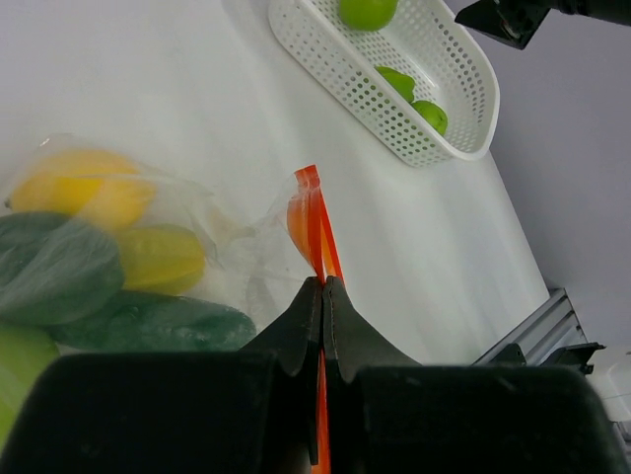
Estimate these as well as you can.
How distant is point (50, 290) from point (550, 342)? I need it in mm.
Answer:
It's about 688 mm.
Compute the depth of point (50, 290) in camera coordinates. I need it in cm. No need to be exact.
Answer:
Looks like 23 cm.
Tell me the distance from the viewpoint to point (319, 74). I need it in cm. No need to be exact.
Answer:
Roughly 47 cm from the viewpoint.
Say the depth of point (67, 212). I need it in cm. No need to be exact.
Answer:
Roughly 26 cm.
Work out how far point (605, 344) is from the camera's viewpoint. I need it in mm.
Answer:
The camera is 674 mm from point (605, 344).
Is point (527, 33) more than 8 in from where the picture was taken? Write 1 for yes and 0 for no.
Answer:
1
